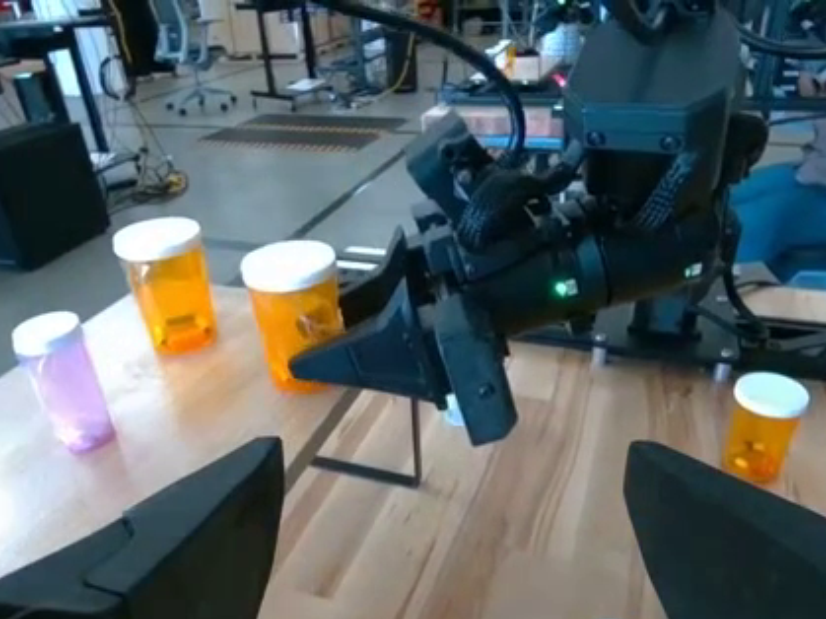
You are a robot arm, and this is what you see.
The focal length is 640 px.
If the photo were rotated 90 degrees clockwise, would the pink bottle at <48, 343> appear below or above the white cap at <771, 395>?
Above.

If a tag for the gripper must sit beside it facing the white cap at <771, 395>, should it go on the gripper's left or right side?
Right.

